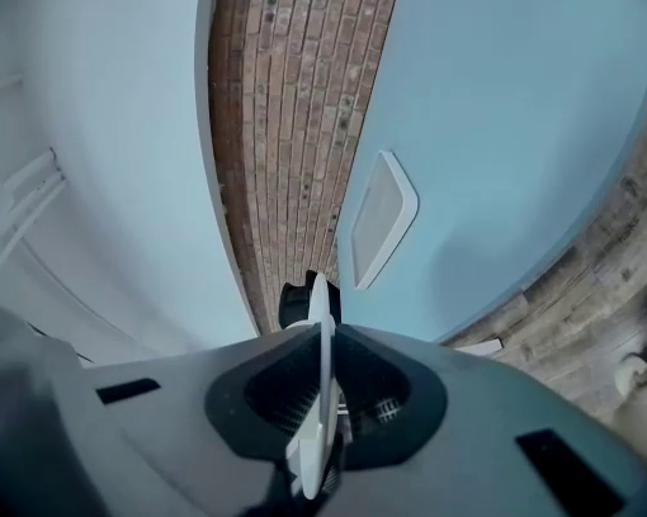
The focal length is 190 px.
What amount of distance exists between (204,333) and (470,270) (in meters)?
3.43

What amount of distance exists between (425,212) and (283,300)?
881 mm

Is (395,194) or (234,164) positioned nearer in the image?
(395,194)

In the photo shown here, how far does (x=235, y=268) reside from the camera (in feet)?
4.63

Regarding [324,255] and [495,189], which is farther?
[324,255]

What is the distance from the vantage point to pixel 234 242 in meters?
1.33

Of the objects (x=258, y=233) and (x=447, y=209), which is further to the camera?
(x=258, y=233)

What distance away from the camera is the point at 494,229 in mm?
160

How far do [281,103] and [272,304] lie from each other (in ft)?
6.23

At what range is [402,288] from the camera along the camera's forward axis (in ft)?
1.13

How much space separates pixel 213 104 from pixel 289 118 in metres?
0.37

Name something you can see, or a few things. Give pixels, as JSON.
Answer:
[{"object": "plate", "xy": [325, 357]}]

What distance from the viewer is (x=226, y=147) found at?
2.628 feet

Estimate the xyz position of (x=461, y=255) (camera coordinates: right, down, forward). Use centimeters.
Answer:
(17.2, 0.0, 20.9)

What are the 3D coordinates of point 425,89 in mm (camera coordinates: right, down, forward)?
(199, -325, 260)

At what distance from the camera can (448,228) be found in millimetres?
233

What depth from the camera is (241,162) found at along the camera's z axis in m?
0.87

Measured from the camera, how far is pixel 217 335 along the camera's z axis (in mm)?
2668
